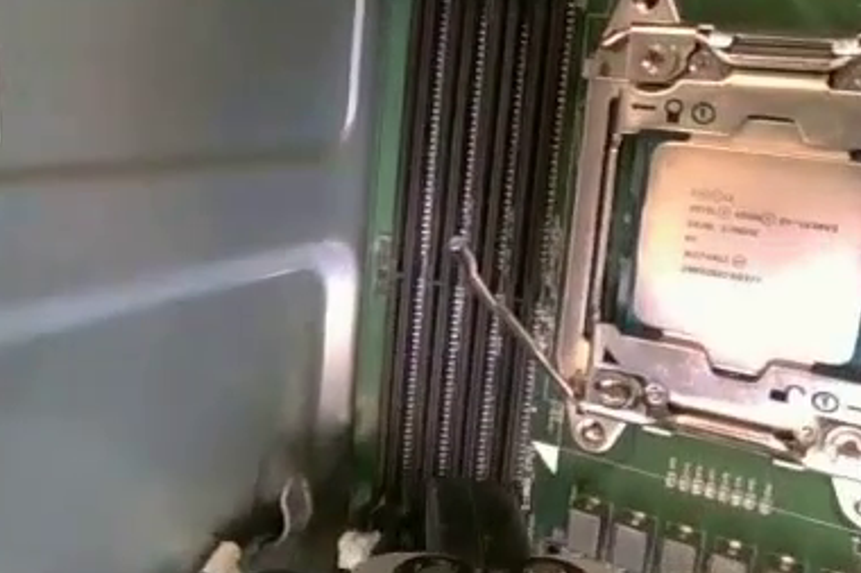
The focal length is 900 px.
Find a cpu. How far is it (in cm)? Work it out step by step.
Pixel: (771, 250)
Endpoints: (736, 373), (771, 154)
Span in the image = sqrt((771 - 736)^2 + (373 - 154)^2) = 222 px
Physical span: about 4.3 cm
Depth = focal length * physical span / span in the image = 900 * 4.3 / 222 = 17.4 cm
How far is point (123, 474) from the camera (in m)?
0.171
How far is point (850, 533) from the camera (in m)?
0.175
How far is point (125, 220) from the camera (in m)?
0.157
